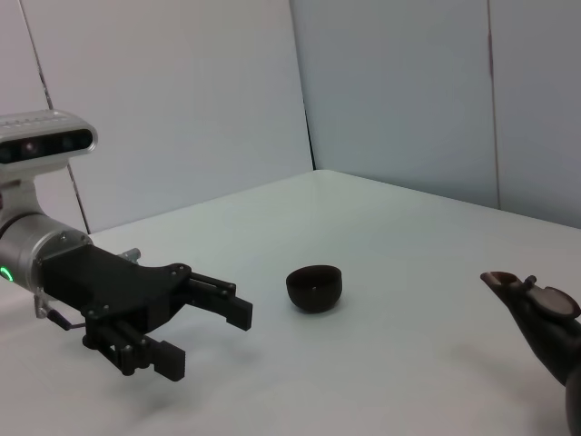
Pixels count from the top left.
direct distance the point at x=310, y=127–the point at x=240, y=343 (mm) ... 599
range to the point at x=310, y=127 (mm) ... 990
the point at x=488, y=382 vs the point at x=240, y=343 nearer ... point at x=488, y=382
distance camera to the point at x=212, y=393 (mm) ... 400
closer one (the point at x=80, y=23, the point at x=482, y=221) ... point at x=482, y=221
